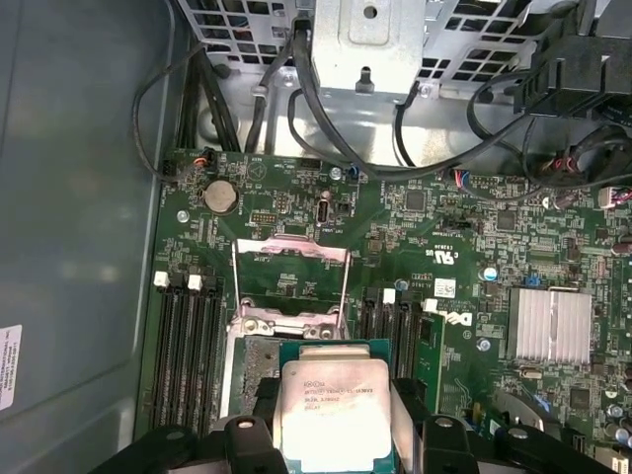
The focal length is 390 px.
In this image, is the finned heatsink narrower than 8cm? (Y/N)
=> Y.
